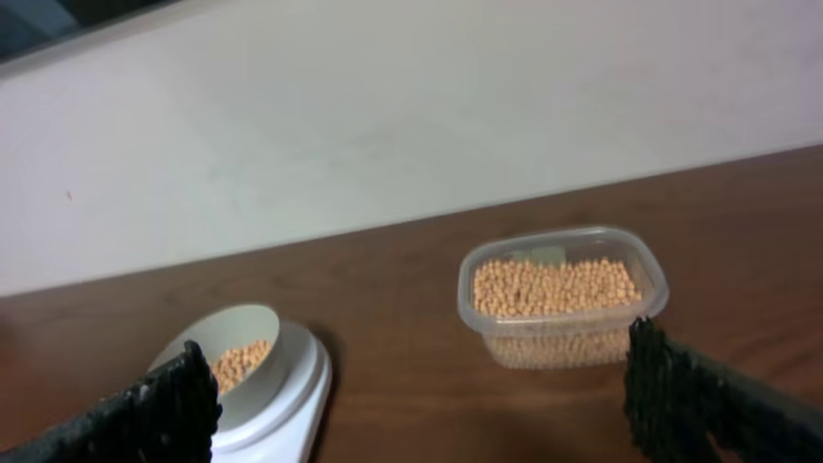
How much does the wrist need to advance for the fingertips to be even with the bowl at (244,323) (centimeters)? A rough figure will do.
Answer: Approximately 27cm.
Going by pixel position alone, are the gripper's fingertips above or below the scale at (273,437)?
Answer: The gripper's fingertips appear above the scale at (273,437) in the image.
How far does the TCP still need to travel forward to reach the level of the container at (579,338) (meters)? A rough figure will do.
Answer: 0.19m forward.
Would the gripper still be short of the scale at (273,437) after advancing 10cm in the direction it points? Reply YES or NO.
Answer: YES
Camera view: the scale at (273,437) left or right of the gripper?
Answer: Left, no doubt.
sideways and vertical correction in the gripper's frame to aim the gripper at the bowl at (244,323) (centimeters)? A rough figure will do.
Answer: To center the bowl at (244,323) on the tool axis, the gripper moves 16cm left and 19cm down.
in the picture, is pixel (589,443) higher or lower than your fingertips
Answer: In the picture, pixel (589,443) appears lower than the fingertips.
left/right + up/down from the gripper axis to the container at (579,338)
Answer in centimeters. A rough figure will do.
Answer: It's 13cm right and 14cm down in the gripper's frame.
